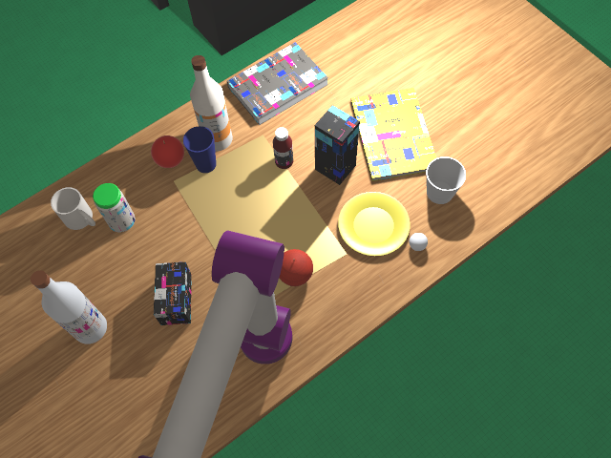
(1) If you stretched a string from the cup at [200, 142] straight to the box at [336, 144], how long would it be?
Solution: around 0.36 m
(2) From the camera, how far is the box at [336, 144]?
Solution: around 1.48 m
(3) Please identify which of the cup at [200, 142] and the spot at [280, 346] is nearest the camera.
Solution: the spot at [280, 346]
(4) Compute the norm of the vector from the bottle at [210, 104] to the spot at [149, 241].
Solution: around 0.36 m
